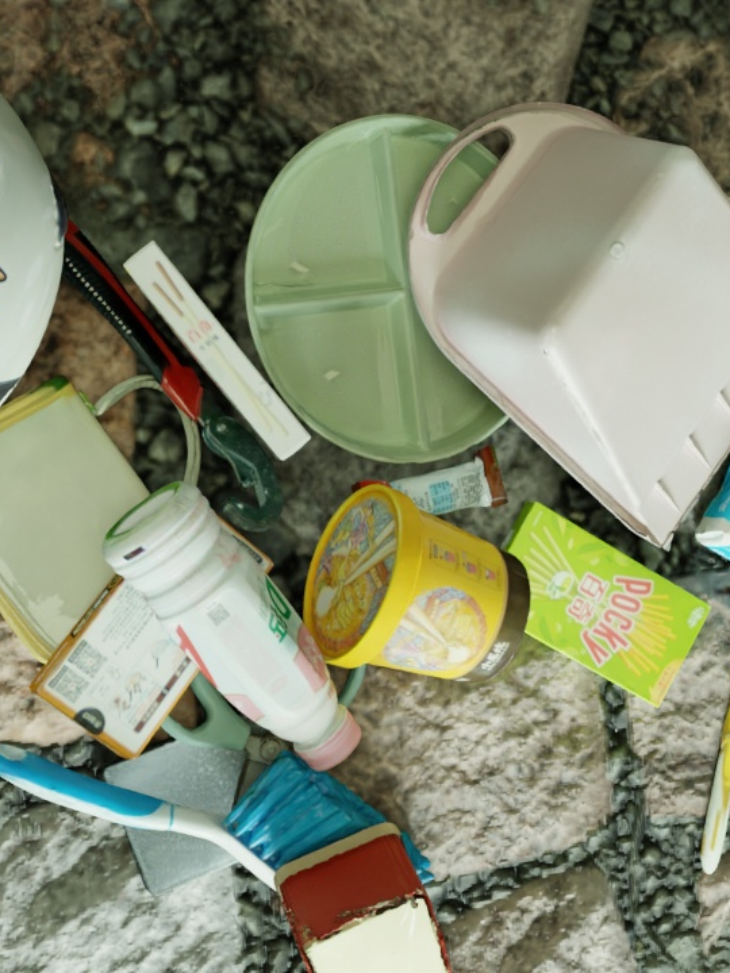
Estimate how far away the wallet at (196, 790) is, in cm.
83.8
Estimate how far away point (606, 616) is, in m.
0.877
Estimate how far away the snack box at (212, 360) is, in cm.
80.6
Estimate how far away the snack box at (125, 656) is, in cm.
77.1
